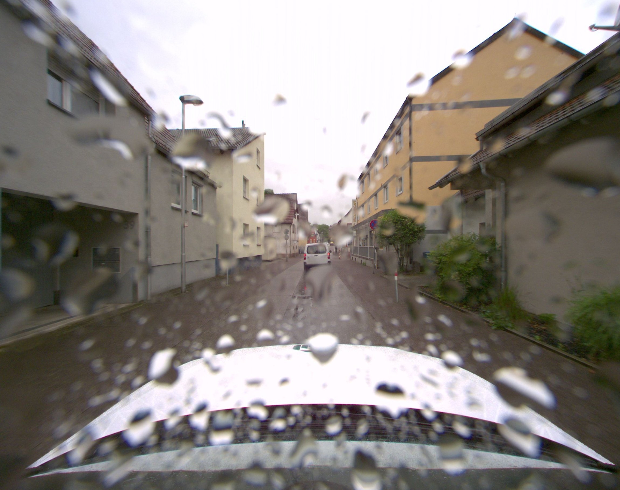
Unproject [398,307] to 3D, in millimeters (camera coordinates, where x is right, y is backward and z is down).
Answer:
(2319, -6903, 1633)

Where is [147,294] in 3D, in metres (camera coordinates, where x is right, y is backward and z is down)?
(-4.53, -7.23, 1.35)

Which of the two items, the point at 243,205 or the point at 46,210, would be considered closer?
the point at 46,210

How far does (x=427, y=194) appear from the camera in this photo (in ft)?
45.8

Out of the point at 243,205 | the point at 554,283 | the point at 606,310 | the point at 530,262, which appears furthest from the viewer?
the point at 243,205

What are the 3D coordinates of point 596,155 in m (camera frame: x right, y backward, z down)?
(4.64, -4.22, -1.42)

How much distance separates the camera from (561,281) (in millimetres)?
4812

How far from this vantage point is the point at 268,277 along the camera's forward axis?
13.3m

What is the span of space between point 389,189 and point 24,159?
17.9 meters

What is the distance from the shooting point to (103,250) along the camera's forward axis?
22.8 feet

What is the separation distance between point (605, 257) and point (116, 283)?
10.2 meters

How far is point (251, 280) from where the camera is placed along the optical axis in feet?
37.9

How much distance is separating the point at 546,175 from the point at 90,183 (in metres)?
9.24

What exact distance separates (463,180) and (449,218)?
628cm

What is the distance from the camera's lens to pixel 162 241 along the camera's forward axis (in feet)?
26.6

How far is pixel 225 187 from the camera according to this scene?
1365 centimetres

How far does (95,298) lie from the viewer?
6945 millimetres

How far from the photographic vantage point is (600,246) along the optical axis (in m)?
4.17

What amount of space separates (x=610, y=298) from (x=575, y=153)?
269 centimetres

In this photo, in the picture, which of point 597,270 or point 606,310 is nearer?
point 606,310

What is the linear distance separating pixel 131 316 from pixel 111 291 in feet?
6.55

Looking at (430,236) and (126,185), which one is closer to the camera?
(126,185)

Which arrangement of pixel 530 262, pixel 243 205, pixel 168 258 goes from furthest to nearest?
pixel 243 205
pixel 168 258
pixel 530 262
